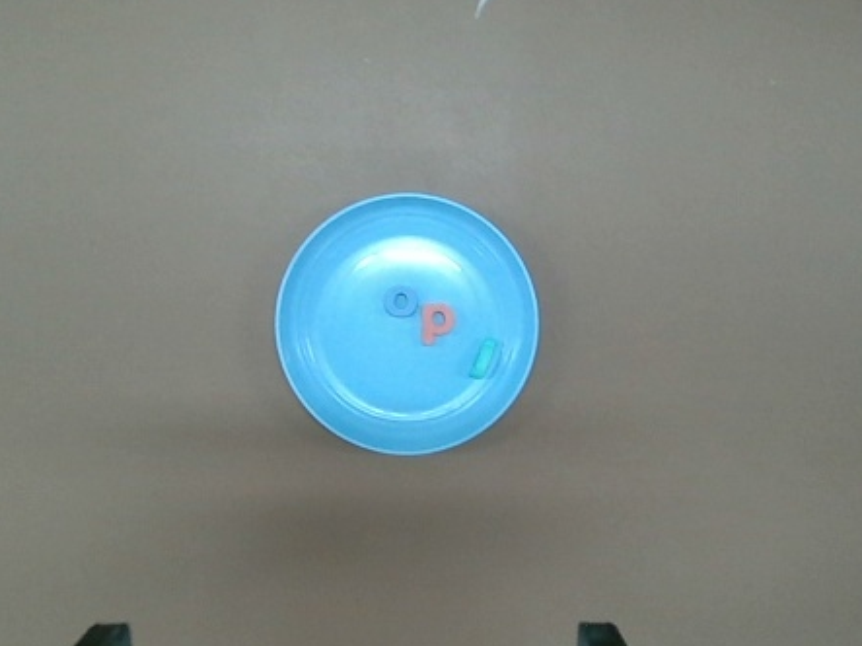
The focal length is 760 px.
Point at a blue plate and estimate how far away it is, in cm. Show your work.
Pixel: (360, 366)
Edges: (298, 396), (517, 251)
Apparent size = √((517 − 298)² + (396 − 251)²) = 263 px
Actual size ≈ 19.9 cm
Distance from the camera = focal length × actual size / apparent size = 760 × 19.9 / 263 = 57.5 cm
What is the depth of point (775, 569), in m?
0.625
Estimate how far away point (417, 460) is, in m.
0.605
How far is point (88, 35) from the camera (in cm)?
55.6
